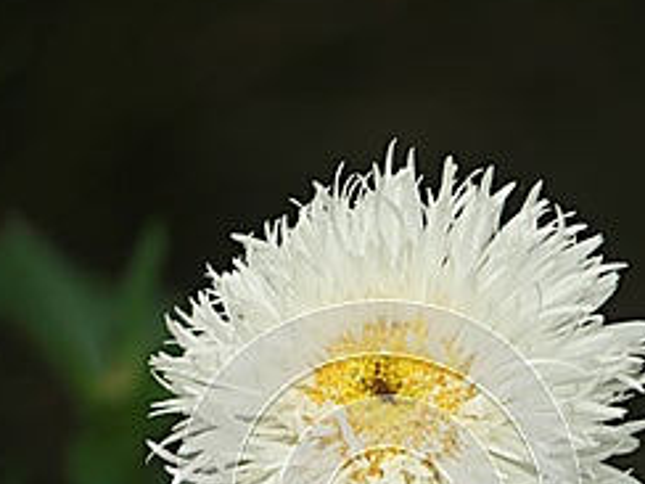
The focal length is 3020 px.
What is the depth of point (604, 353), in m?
0.424
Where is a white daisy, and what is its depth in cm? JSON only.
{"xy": [403, 416], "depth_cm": 43.0}
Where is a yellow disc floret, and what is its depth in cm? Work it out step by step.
Pixel: (389, 392)
Opposite edges: (326, 361), (453, 432)
Span in the image = sqrt((453 - 326)**2 + (432 - 361)**2) = 145 px
True span ~ 2.1 cm
Distance from the camera = focal length * true span / span in the image = 3020 * 2.1 / 145 = 43.7 cm
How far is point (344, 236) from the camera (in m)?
0.428
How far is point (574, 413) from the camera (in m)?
0.422
